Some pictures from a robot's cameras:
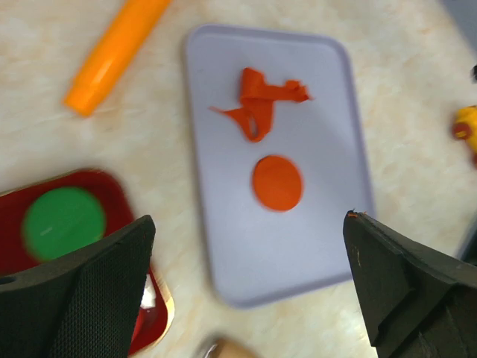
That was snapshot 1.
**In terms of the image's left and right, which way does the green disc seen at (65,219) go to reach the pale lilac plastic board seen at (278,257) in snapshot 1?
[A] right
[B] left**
A

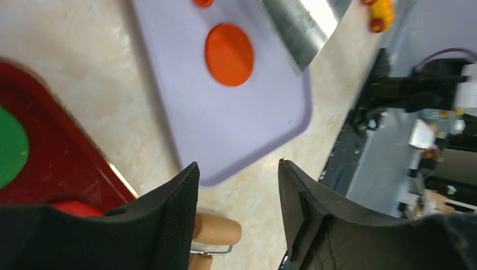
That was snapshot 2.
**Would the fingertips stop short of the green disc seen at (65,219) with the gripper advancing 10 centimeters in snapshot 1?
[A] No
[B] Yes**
A

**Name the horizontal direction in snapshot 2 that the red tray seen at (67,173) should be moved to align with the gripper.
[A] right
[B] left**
A

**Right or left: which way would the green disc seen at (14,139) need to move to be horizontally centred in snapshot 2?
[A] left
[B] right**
B

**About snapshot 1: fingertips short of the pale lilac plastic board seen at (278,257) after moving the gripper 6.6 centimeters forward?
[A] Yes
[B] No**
A

